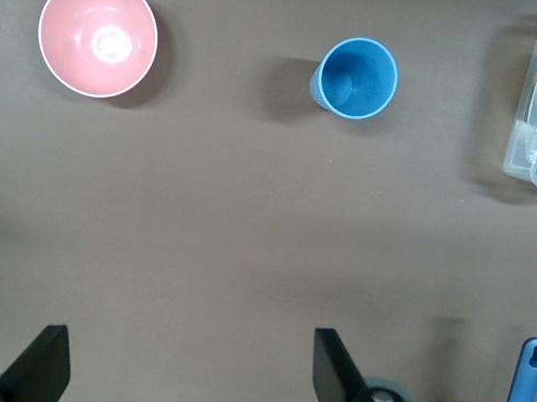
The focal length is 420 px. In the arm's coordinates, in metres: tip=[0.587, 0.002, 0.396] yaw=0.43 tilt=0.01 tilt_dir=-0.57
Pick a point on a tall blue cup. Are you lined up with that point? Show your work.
Tall blue cup: at (356, 77)
Spot straight below the gripper: (209, 192)
Gap right in the picture ≈ 0.185 m
Gap up in the picture ≈ 0.145 m
Picture right, in the arm's axes = (cos(yaw), sin(yaw)) = (cos(0.43), sin(0.43)) = (0.909, 0.417)
Picture up, in the arm's axes = (-sin(yaw), cos(yaw)) = (-0.417, 0.909)
Move = gap right * picture right + gap up * picture up = 0.185 * (0.909, 0.417) + 0.145 * (-0.417, 0.909) = (0.108, 0.209) m
New position = tip + move = (0.587, 0.002) + (0.108, 0.209) = (0.695, 0.211) m
Distance to move = sqrt(0.108^2 + 0.209^2) = 0.235 m
Lined up (within 0.02 m)? 0.235 >= 0.02, so no
